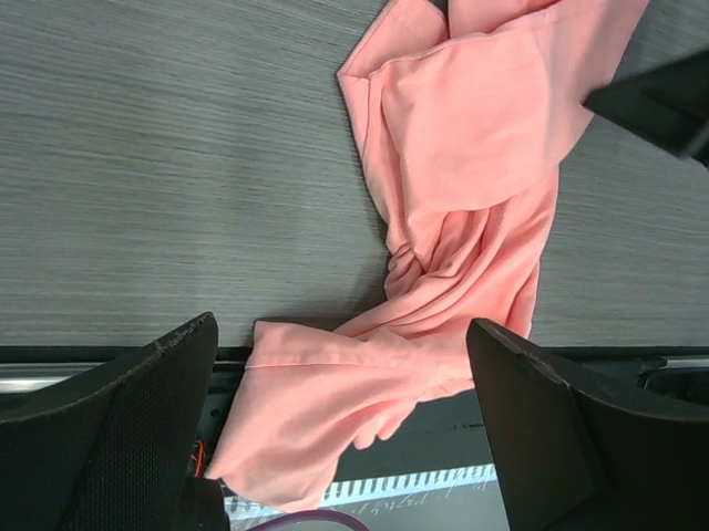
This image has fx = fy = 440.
Which sits in front relative to the camera, the point at [419, 63] or the point at [657, 216]?
the point at [419, 63]

Camera-to-point at [346, 264] range? A rough figure will do.
32 cm

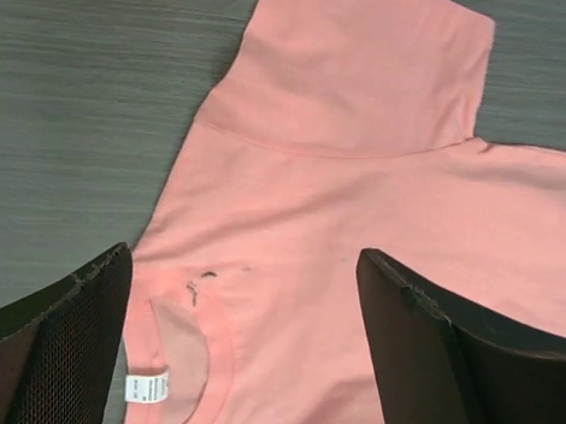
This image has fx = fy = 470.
Which sits in front relative to the camera, the point at [100, 165] or the point at [385, 290]?
the point at [385, 290]

Camera-to-point at [301, 19] range? A rough figure will do.
34 cm

